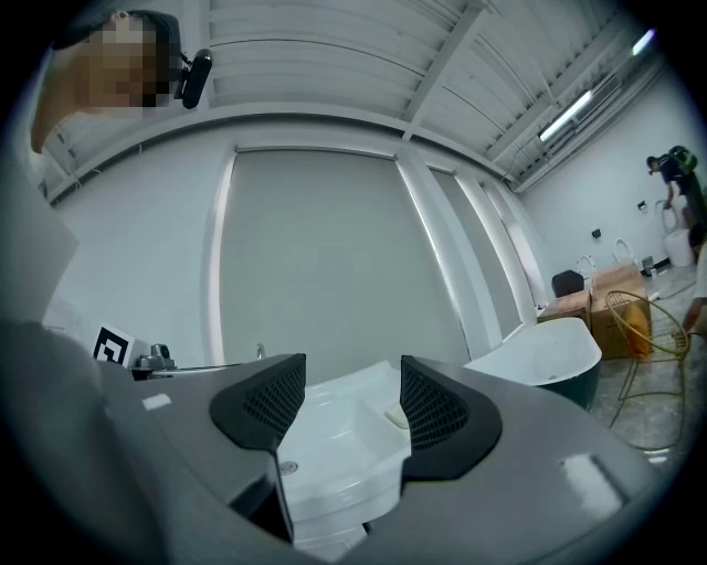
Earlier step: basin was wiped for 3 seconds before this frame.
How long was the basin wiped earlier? It was wiped for 3 seconds.
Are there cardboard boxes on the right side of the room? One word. Yes
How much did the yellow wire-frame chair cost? I can't tell the chair's price from a photo.
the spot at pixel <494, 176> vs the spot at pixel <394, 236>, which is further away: the spot at pixel <494, 176>
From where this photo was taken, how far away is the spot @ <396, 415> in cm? 36.2 centimetres
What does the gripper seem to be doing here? It seems to be handling a small pale object in or at the edge of a white basin.
